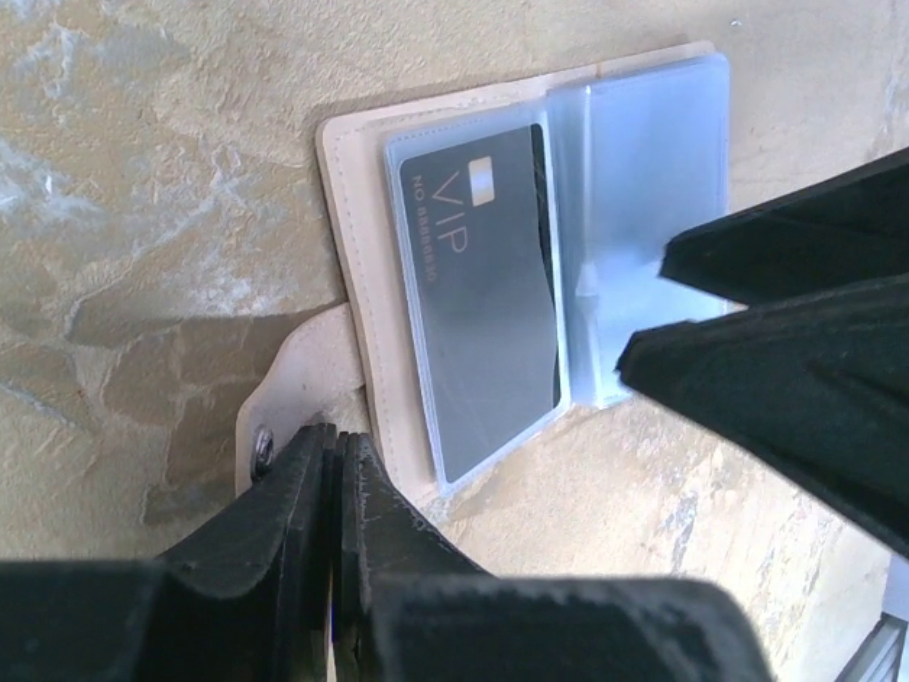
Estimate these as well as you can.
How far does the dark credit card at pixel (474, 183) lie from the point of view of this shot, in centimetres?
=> 15.8 centimetres
